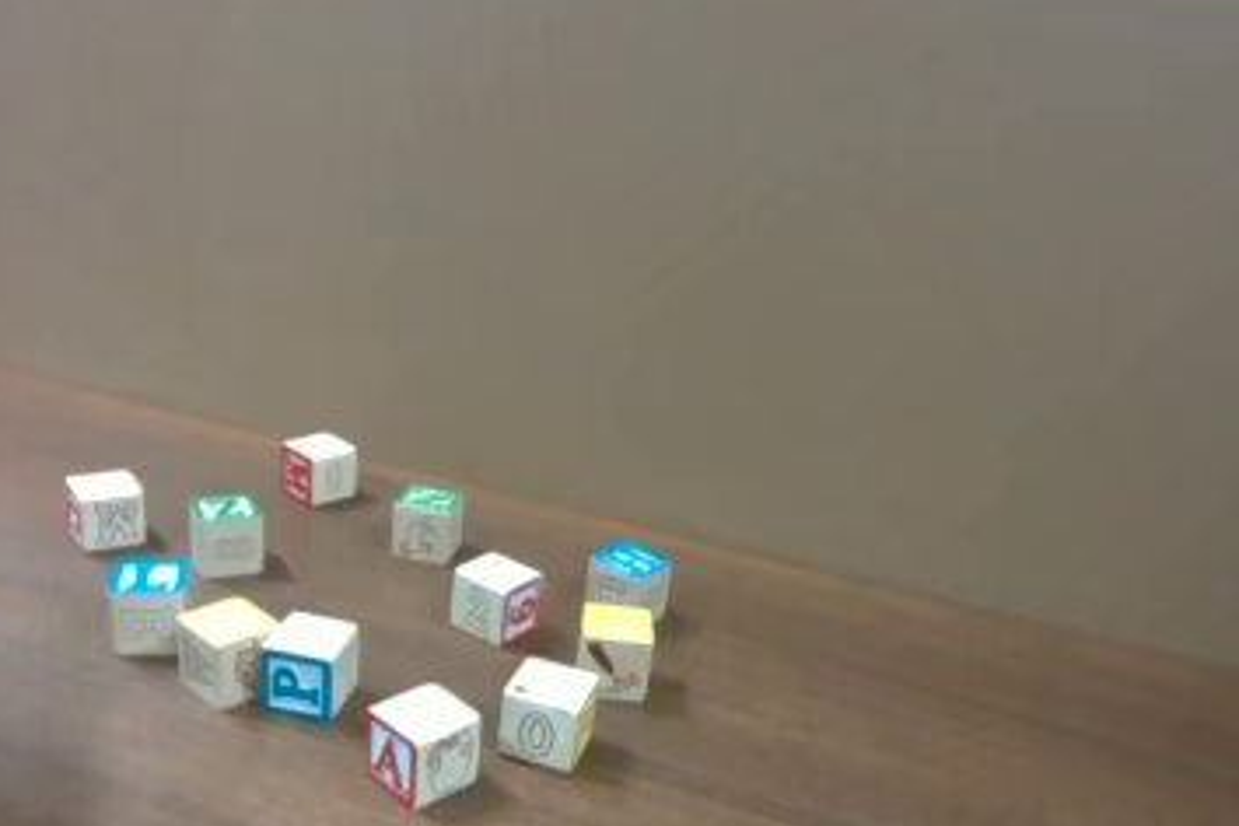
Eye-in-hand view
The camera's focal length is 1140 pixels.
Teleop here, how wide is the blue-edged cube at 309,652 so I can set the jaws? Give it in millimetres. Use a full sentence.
A gripper closing on the blue-edged cube at 309,652 needs an opening of about 36 millimetres.
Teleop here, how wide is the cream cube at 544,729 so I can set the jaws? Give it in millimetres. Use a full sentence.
A gripper closing on the cream cube at 544,729 needs an opening of about 35 millimetres.
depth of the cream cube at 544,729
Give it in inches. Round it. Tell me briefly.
The depth of the cream cube at 544,729 is 17 inches.
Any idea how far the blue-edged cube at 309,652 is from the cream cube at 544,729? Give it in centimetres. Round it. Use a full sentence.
Taking depth into account, the blue-edged cube at 309,652 and the cream cube at 544,729 are 9 centimetres apart.
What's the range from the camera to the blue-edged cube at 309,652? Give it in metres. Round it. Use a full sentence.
The camera is separated from the blue-edged cube at 309,652 by 0.43 metres.
